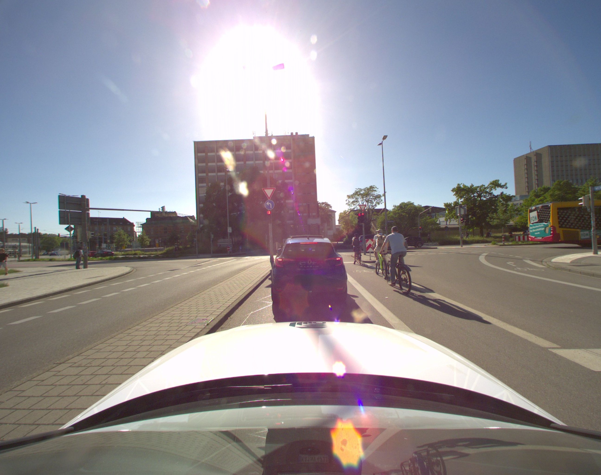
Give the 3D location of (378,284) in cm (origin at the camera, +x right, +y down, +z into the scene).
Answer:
(232, 151, 707)

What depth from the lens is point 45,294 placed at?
7512 mm

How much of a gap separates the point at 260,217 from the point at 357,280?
45650 millimetres

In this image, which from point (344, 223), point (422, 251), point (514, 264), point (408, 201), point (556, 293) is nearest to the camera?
point (556, 293)

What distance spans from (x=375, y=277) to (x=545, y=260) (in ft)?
32.1

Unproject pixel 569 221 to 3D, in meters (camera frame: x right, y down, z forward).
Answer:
(18.18, -0.99, 15.43)

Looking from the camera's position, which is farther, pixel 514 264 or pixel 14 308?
pixel 514 264

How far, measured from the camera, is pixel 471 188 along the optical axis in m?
44.6

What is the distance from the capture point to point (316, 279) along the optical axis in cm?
498

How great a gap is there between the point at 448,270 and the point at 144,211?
92.5ft

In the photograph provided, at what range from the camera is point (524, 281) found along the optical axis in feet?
23.5

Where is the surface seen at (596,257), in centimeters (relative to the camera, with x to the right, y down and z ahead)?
(1389, 99, 1069)

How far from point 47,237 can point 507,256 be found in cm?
8545

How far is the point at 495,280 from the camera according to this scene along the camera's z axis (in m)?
7.46

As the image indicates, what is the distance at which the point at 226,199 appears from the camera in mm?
49871

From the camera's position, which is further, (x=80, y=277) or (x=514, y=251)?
(x=514, y=251)

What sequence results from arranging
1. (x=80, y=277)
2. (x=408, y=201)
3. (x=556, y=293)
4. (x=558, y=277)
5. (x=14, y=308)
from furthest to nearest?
(x=408, y=201) > (x=80, y=277) > (x=558, y=277) > (x=14, y=308) > (x=556, y=293)

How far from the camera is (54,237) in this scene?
5592cm

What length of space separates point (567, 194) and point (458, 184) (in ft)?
76.4

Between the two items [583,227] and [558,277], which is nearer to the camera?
[558,277]

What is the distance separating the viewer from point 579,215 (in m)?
15.3

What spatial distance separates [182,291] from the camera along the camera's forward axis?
685 cm

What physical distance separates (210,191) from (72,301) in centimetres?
4839
